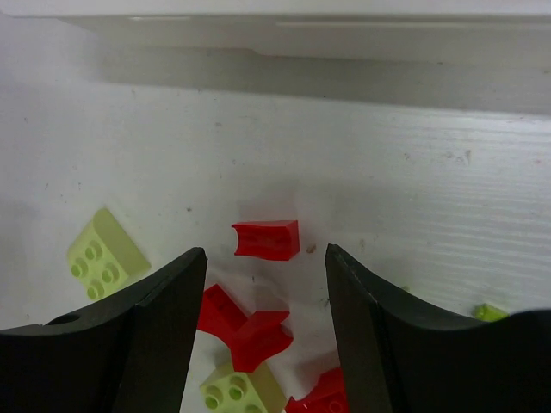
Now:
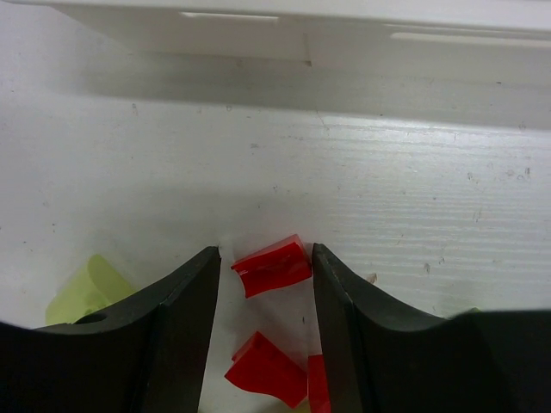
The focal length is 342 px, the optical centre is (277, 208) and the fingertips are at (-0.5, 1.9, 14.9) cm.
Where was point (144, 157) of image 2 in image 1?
[139, 132]
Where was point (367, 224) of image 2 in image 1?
[310, 199]
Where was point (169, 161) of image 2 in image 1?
[156, 136]
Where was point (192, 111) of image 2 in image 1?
[173, 94]
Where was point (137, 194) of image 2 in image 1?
[134, 163]
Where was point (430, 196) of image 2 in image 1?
[368, 175]
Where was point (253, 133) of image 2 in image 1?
[218, 113]
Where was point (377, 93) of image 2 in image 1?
[321, 76]
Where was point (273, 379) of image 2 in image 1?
[218, 323]
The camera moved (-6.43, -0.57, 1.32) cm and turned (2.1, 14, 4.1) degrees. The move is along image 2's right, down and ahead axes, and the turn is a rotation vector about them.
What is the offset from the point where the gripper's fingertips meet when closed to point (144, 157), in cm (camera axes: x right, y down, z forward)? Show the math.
In image 1: (139, 132)
Lens distortion: small
Without the rotation = (139, 132) rotated by (-2.1, -14, -4.1) degrees = (25, 150)
Shift in x = 25 - 144 = -119 px
Pixels from centre = 25 - 277 = -252 px
Depth = (focal length * move right - pixels from centre * move ahead) / shift = (342 * (-6.43) - (-252) * 1.32) / (-119) = (-2199.06 - (-332.64)) / (-119) = -1866.42 / (-119) = 15.7 cm
Right of the camera = (x - centre x) * depth / focal length = (144 - 277) * 15.7 / 342 = -6.1 cm
Down from the camera = (y - centre y) * depth / focal length = (157 - 208) * 15.7 / 342 = -2.3 cm
Offset = (right, down, depth) - fingertips = (-6.1, -2.3, 15.7) - (-0.5, 1.9, 14.9) = (-5.6, -4.2, 0.8) cm
Between the fingers? no
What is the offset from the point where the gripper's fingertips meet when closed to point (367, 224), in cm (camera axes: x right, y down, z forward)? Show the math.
In image 1: (310, 199)
Lens distortion: small
Without the rotation = (310, 199) rotated by (-2.1, -14, -4.1) degrees = (226, 212)
Shift in x = 226 - 367 = -141 px
Pixels from centre = 226 - 277 = -51 px
Depth = (focal length * move right - pixels from centre * move ahead) / shift = (342 * (-6.43) - (-51) * 1.32) / (-141) = (-2199.06 - (-67.32)) / (-141) = -2131.74 / (-141) = 15.1 cm
Right of the camera = (x - centre x) * depth / focal length = (367 - 277) * 15.1 / 342 = 4.0 cm
Down from the camera = (y - centre y) * depth / focal length = (224 - 208) * 15.1 / 342 = 0.7 cm
Offset = (right, down, depth) - fingertips = (4.0, 0.7, 15.1) - (-0.5, 1.9, 14.9) = (4.5, -1.2, 0.2) cm
Between the fingers? maybe
